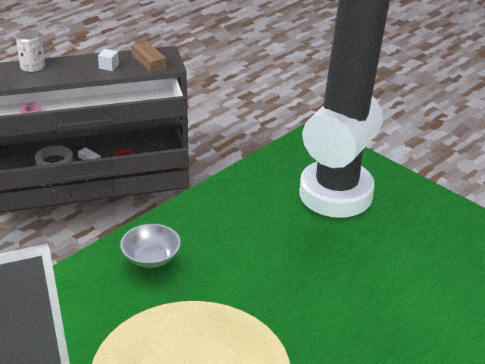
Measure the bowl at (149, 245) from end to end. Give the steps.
True size ≈ 8.1 cm
Opposite edges: (120, 245), (179, 245)
Apparent size = 179 - 120 = 59 px
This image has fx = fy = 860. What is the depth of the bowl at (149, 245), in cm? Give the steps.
Depth = focal length * true size / apparent size = 860 * 8.1 / 59 = 118.1 cm
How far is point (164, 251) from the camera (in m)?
1.208
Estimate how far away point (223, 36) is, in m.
3.785
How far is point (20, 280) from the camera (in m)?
0.901
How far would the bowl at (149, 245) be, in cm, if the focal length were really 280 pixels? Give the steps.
Depth = focal length * true size / apparent size = 280 * 8.1 / 59 = 38.4 cm
